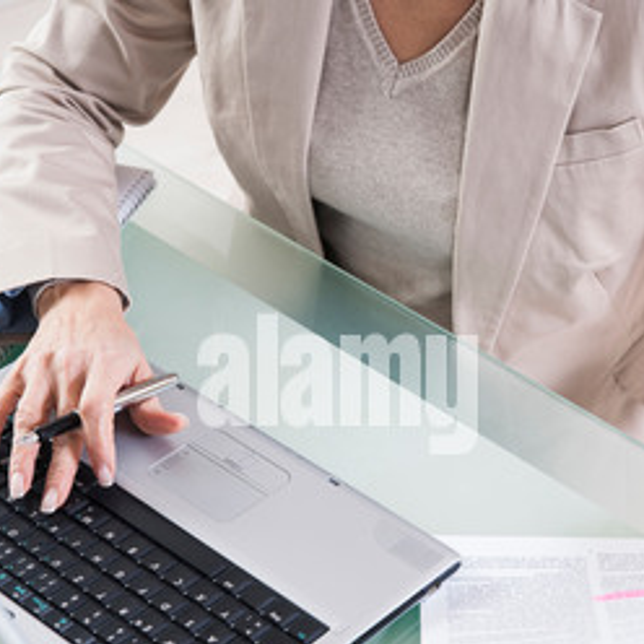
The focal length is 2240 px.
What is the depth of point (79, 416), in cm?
133.9
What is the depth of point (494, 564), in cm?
131.2
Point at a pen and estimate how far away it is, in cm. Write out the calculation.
Position in the image: (118, 406)
Edges: (16, 442), (177, 377)
Size in pixels = sqrt((177 - 16)**2 + (442 - 377)**2) = 174 px
True size ~ 10.5 cm
Distance from the camera = focal length * true size / size in pixels = 2240 * 10.5 / 174 = 135.2 cm
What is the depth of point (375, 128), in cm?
154.1
